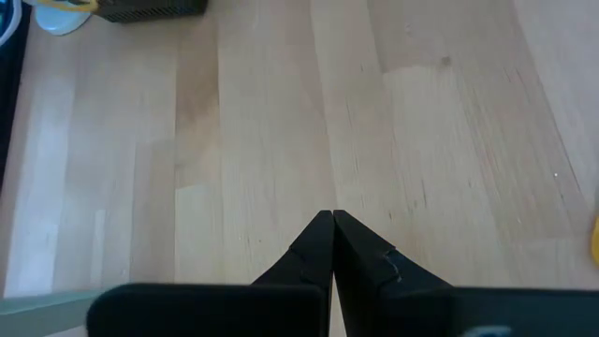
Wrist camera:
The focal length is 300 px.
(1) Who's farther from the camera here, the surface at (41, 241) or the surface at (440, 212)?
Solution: the surface at (41, 241)
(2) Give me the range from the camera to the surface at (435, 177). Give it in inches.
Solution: about 7.8 inches
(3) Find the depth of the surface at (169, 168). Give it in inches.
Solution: about 10.7 inches
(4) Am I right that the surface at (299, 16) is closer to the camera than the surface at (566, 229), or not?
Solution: nope
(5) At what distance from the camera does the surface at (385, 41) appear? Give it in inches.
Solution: about 9.1 inches
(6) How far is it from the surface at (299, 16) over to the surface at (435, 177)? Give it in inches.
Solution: about 7.0 inches
